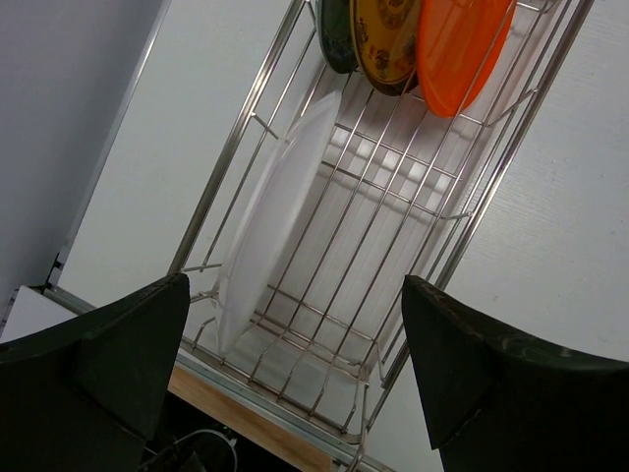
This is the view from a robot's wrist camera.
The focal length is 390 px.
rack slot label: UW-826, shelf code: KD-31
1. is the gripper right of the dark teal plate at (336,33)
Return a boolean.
false
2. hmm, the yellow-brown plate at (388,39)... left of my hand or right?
right
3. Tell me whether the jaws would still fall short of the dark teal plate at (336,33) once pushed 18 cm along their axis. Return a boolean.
true
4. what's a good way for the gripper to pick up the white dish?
pinch it gently by its thin rim and lift it straight out of the rack so it doesn't knock the wires.
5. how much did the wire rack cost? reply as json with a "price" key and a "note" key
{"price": null, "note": "can't tell the price from a photo"}
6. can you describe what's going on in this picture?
a wire dish rack sits on a white surface with a few colorful dishes at one end and a white one leaning along its side. two dark gripper fingers reach in from the bottom corners. much of the rack is still empty.
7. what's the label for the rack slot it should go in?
it's UW-826
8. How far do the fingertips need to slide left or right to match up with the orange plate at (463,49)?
right: 14.2 cm
